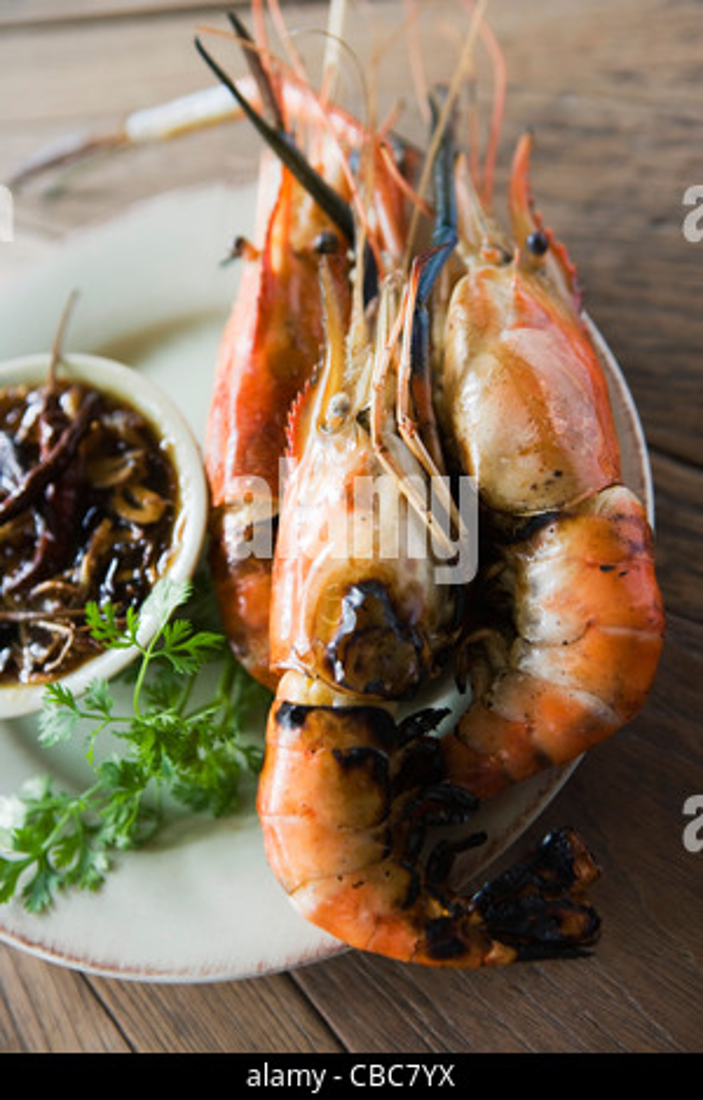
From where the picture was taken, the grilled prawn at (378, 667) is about 0.367 m away.
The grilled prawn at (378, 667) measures 0.043 m across.
